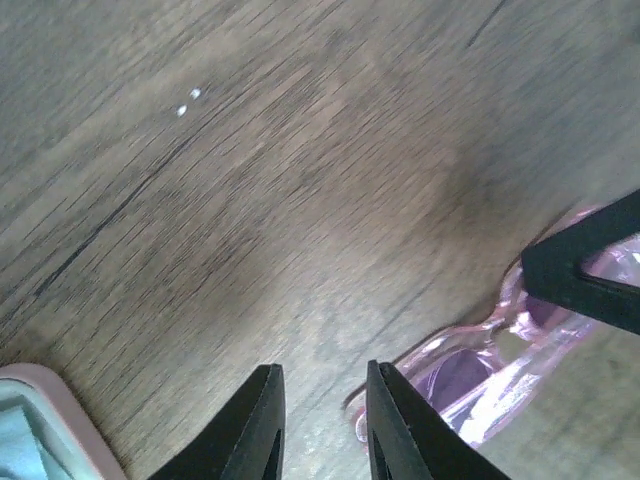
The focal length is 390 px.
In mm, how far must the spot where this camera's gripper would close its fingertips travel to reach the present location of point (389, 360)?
69

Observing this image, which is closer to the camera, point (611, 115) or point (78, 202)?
point (78, 202)

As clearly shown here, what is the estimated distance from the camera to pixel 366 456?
156 millimetres

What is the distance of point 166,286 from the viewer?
14.3 cm

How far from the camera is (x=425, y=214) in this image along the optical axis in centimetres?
16.1

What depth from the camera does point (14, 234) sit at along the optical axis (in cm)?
13.3

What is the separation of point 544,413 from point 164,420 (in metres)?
0.159

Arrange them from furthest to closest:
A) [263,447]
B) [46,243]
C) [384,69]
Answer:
[384,69] > [46,243] > [263,447]

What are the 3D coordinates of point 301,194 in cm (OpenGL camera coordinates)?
(-0.9, 1.9, -15.2)

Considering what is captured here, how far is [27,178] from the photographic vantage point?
0.440 feet

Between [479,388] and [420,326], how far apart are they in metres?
0.038

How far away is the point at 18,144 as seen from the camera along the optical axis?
13.4cm

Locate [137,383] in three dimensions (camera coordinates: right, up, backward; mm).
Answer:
(-68, -51, -141)

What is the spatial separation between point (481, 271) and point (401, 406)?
0.111 metres

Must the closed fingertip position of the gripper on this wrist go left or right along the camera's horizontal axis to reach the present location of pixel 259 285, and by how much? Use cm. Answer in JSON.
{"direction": "left", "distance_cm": 2.5}

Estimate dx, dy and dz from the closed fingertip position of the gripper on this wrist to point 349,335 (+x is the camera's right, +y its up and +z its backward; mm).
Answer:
(9, -2, -60)

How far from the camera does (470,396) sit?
0.538ft

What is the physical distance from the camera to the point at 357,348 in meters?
0.156

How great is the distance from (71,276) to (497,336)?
16.9 cm

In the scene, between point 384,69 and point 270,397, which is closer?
point 270,397

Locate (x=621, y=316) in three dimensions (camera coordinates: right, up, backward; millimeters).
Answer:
(79, -19, -102)

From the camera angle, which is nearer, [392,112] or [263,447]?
[263,447]

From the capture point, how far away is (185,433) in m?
0.144

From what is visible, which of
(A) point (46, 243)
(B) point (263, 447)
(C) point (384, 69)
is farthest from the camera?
(C) point (384, 69)

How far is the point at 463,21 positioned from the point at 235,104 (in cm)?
10.3

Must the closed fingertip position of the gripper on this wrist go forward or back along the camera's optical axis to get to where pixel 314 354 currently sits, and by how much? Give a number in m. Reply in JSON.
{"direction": "forward", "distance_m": 0.057}

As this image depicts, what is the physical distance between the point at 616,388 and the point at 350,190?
0.154 meters
